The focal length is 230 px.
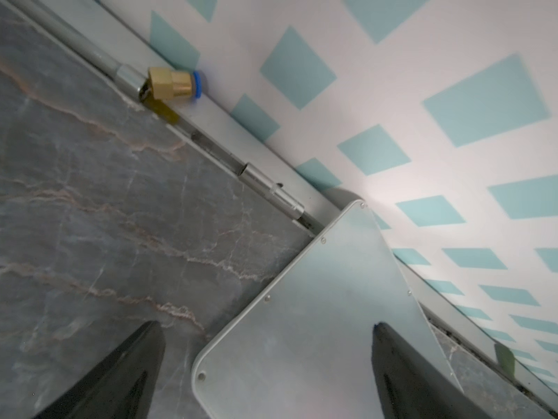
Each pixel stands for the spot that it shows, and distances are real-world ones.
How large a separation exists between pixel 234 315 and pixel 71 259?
0.077 metres

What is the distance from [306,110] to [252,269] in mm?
87

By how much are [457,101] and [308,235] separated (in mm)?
100

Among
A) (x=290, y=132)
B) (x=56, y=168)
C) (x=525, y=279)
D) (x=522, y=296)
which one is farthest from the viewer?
(x=522, y=296)

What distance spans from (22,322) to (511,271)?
27.4 centimetres

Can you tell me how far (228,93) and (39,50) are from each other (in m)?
0.086

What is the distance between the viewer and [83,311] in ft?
0.300

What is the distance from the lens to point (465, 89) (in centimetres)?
8.9

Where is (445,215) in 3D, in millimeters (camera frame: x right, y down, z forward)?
(103, 3, 153)

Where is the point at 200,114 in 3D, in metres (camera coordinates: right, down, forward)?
(-0.050, -0.057, 0.145)

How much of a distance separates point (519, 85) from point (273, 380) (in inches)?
5.85

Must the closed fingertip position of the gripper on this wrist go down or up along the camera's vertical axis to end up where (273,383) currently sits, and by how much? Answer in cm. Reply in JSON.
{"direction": "down", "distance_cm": 3.2}

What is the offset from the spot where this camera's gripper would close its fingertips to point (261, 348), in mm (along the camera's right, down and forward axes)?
(-3, 17, 23)

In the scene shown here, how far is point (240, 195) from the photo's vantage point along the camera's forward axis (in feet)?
0.447

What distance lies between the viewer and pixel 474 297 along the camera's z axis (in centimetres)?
22.7

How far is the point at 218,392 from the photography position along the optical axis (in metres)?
0.112

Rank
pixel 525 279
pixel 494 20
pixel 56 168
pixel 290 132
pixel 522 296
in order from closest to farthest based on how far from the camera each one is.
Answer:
pixel 494 20 < pixel 56 168 < pixel 290 132 < pixel 525 279 < pixel 522 296

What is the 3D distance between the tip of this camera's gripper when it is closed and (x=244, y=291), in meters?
0.036

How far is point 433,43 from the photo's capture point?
0.081 meters

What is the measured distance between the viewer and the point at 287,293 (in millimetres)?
135

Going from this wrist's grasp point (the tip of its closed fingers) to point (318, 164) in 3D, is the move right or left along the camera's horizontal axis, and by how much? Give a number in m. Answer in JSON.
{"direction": "right", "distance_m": 0.032}

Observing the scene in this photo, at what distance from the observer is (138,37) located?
0.410 feet

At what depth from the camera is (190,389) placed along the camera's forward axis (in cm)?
10.9

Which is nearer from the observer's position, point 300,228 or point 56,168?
point 56,168

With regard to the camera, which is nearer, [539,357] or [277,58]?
[277,58]

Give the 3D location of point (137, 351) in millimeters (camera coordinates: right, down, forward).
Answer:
(-49, 46, 80)

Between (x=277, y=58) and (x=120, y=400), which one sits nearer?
(x=120, y=400)
